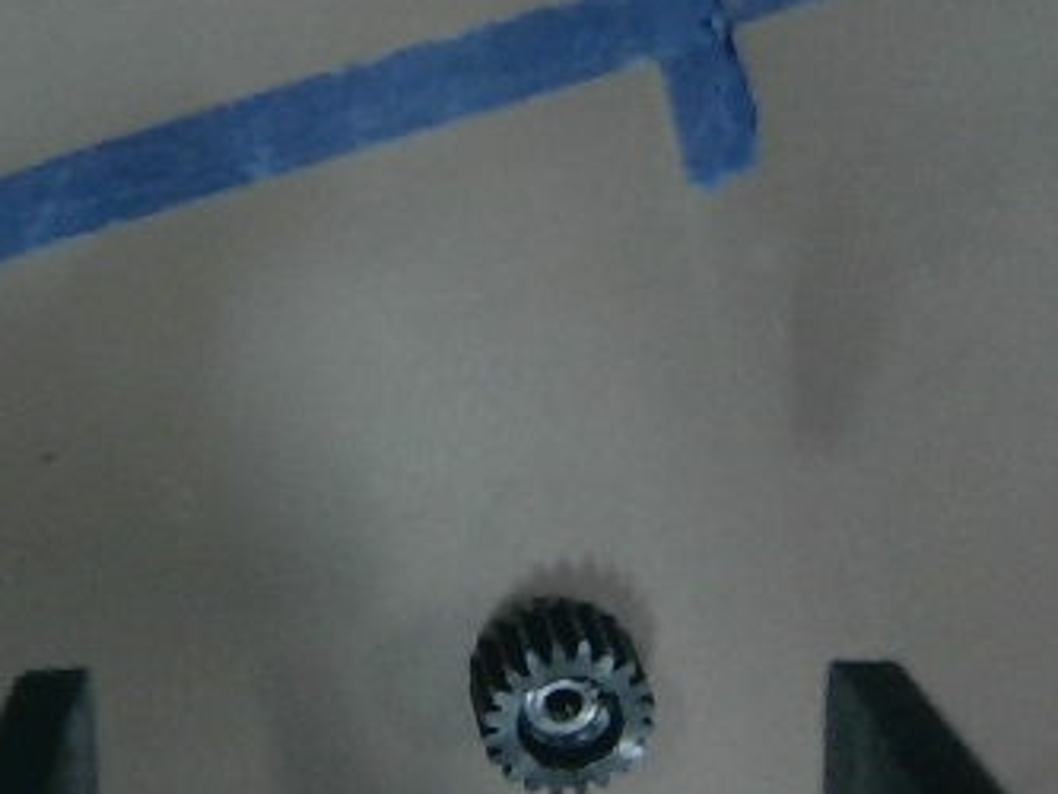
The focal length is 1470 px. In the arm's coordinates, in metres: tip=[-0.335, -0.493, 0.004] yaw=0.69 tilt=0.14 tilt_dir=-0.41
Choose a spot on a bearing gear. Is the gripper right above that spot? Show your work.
Bearing gear: at (560, 687)
Spot straight below the gripper: (424, 594)
Gap right in the picture ≈ 0.017 m
Gap up in the picture ≈ -0.011 m
Picture right, in the arm's axes = (cos(yaw), sin(yaw)) = (cos(0.69), sin(0.69)) = (0.771, 0.637)
Picture up, in the arm's axes = (-sin(yaw), cos(yaw)) = (-0.637, 0.771)
Move = gap right × picture right + gap up × picture up = 0.017 × (0.771, 0.637) + (-0.011) × (-0.637, 0.771) = (0.020, 0.002) m
Goal = tip + move = (-0.335, -0.493) + (0.020, 0.002) = (-0.315, -0.491) m
Distance to move = √(0.020² + 0.002²) = 0.02010 m
Lined up (within 0.02 m)? 0.02010 ≥ 0.02, so no
